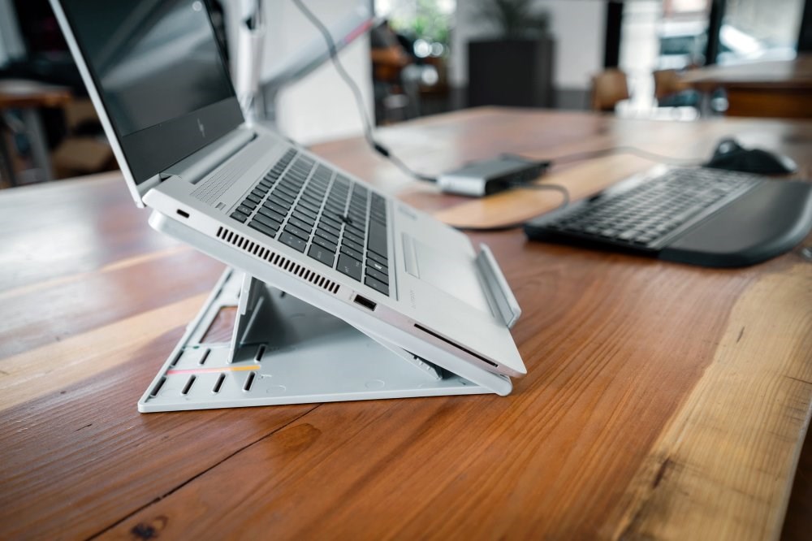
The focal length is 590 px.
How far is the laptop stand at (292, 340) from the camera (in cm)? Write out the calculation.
Edges: (137, 409), (487, 388)
Actual size ≈ 23.6 cm
Size in the image = √((487 − 137)² + (409 − 388)²) = 351 px
Distance from the camera = focal length × actual size ÷ size in the image = 590 × 23.6 ÷ 351 = 39.7 cm
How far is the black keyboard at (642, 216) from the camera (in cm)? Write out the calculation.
Edges: (524, 231), (761, 179)
Actual size ≈ 29.7 cm
Size in the image = √((761 − 524)² + (231 − 179)²) = 243 px
Distance from the camera = focal length × actual size ÷ size in the image = 590 × 29.7 ÷ 243 = 72.1 cm
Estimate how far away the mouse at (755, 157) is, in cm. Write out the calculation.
Edges: (712, 153), (796, 165)
Actual size ≈ 14.3 cm
Size in the image = √((796 − 712)² + (165 − 153)²) = 85 px
Distance from the camera = focal length × actual size ÷ size in the image = 590 × 14.3 ÷ 85 = 99.3 cm
